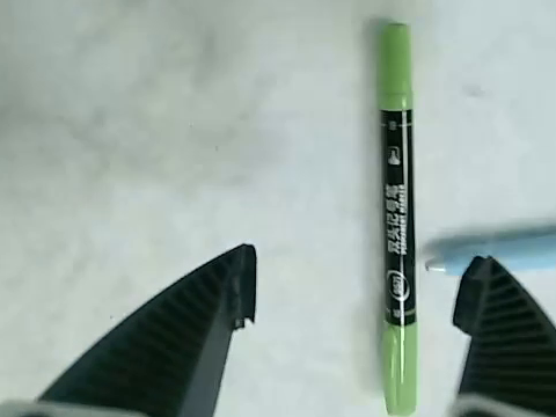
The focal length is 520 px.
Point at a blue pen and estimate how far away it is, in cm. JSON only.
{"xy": [543, 246], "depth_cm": 19.6}
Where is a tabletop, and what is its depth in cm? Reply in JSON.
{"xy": [81, 79], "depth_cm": 15.6}
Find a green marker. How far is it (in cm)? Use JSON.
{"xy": [399, 219], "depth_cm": 18.3}
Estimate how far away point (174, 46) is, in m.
0.158
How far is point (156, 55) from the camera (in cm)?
15.8
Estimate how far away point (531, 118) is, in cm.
18.4
